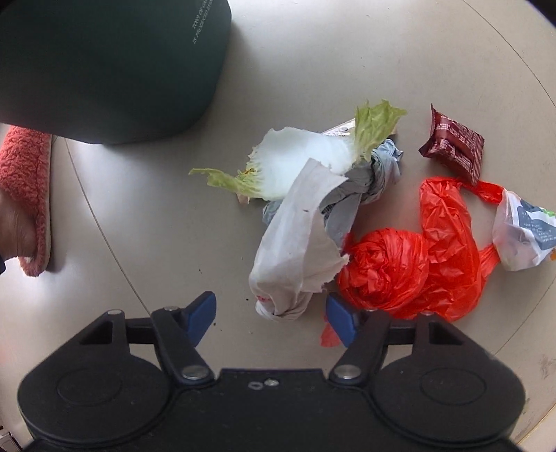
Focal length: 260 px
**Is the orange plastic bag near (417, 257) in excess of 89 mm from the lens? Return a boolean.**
True

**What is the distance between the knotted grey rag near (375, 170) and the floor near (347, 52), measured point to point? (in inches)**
5.9 in

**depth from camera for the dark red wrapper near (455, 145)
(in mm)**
178 mm

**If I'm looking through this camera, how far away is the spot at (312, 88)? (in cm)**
22.2 cm

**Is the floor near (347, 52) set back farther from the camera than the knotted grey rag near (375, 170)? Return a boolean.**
True

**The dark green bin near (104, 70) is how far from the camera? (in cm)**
11.5 cm

